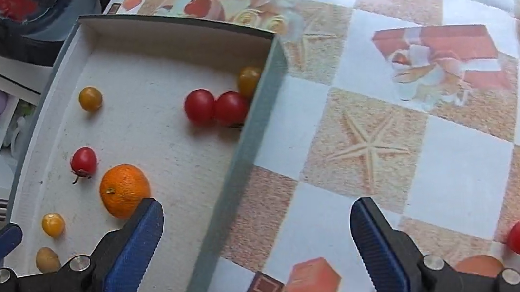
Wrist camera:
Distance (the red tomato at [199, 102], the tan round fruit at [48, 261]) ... 20 centimeters.
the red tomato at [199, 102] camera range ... 19 centimeters.
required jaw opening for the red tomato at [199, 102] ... 2 centimeters.
